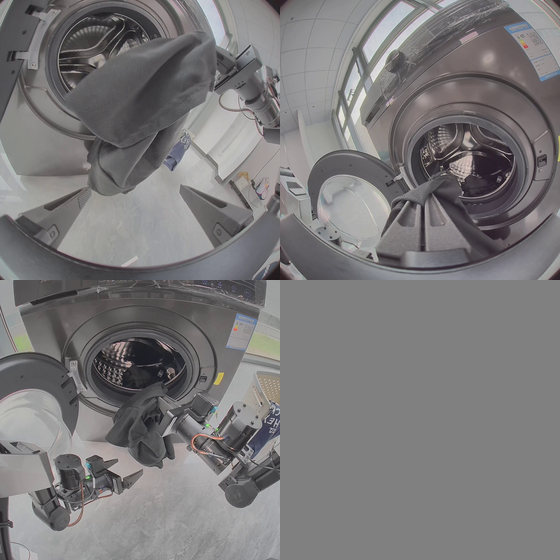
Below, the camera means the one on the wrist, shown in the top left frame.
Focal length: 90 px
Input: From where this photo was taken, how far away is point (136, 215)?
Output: around 37.5 cm
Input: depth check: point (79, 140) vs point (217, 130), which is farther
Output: point (217, 130)
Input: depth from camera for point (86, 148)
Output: around 29.4 cm
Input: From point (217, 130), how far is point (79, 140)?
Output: around 244.6 cm
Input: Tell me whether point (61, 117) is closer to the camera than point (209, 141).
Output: yes
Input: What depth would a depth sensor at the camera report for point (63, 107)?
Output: around 17.9 cm
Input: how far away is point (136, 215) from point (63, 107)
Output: around 50.5 cm
